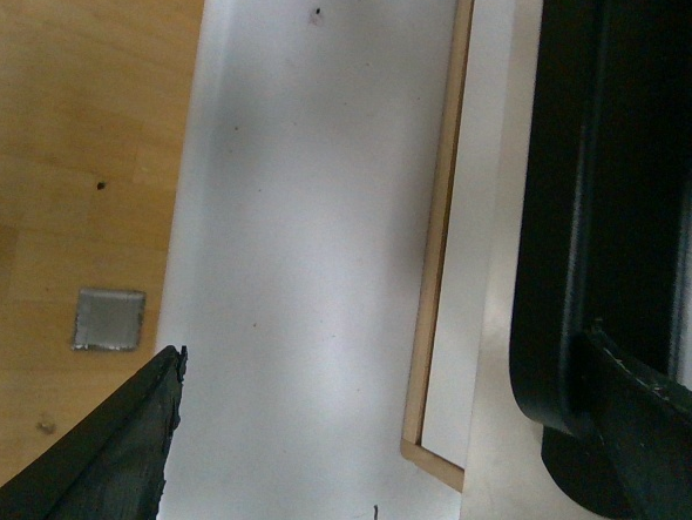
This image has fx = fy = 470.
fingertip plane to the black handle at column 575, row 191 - 0.5 inches.
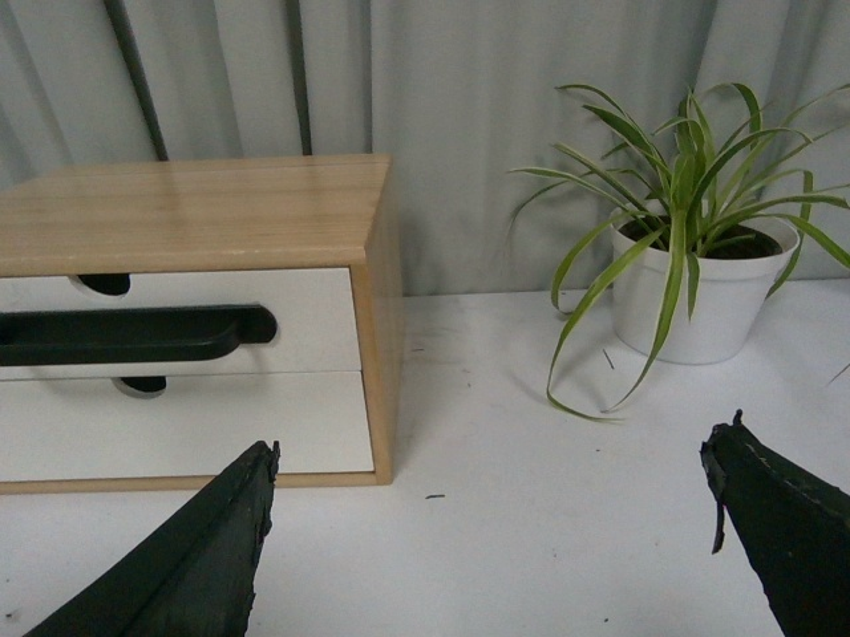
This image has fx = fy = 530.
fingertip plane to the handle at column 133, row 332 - 8.3 inches.
